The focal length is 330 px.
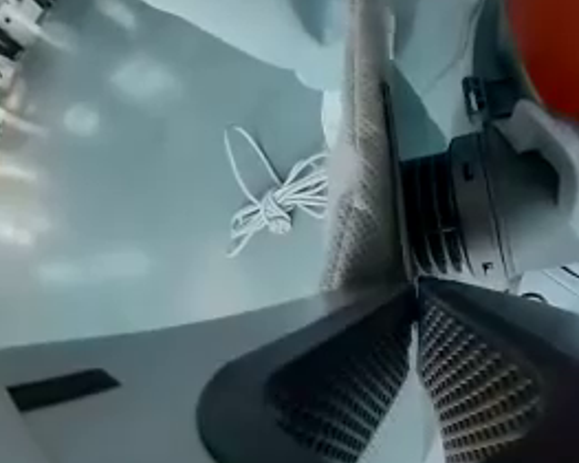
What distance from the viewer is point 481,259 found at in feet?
0.41

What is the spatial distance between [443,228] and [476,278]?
0.093 ft

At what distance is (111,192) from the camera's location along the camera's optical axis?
0.96m

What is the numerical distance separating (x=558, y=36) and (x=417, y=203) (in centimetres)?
9.0

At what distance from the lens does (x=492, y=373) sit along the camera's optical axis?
0.08 metres

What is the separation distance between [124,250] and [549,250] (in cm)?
92.6

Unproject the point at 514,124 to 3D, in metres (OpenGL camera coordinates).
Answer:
(0.083, 0.036, -0.101)

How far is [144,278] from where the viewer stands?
82.2cm

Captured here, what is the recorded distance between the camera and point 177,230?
30.82 inches

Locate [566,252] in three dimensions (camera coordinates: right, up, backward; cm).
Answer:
(10.6, -1.7, -10.7)

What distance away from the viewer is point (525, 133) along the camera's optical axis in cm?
9.7

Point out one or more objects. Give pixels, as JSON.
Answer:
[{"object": "grey cloth dust bag", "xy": [355, 133]}, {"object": "coiled white cord", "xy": [282, 190]}]

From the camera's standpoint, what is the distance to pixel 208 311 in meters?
0.70

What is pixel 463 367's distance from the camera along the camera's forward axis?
3.57 inches
